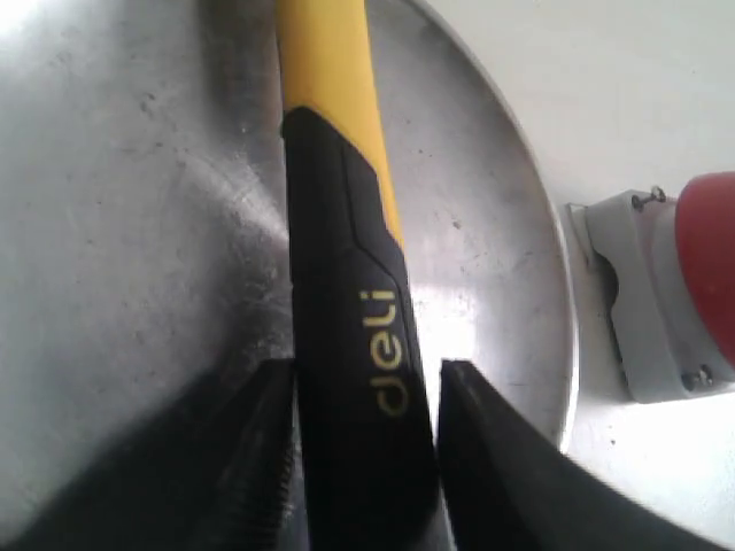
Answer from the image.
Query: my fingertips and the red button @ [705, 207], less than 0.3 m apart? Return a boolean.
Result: True
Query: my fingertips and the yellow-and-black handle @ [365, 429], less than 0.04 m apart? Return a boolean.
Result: True
